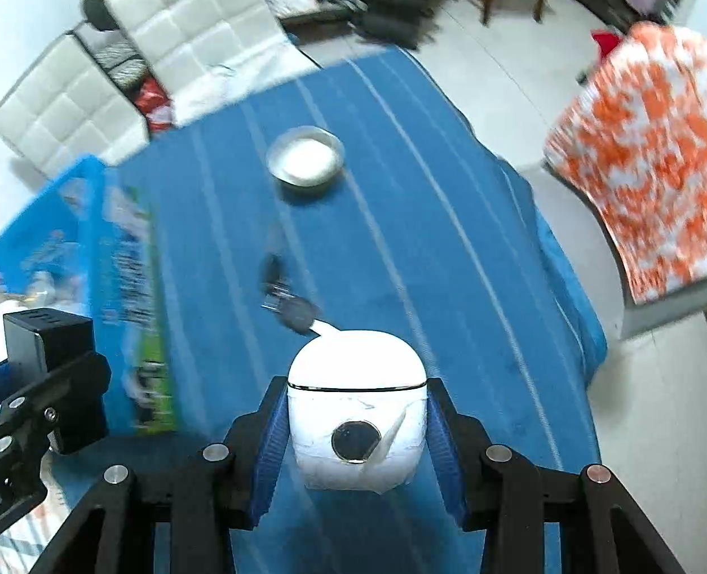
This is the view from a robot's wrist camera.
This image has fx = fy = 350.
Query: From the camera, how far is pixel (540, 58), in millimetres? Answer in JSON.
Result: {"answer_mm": 1233}
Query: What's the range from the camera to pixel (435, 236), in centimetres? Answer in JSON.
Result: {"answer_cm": 29.2}
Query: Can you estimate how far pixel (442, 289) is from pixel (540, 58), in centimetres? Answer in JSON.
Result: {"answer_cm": 168.6}
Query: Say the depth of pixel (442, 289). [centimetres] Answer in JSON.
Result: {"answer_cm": 27.9}
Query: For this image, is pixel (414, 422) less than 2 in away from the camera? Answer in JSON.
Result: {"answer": false}
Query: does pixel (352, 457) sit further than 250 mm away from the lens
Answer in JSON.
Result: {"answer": false}
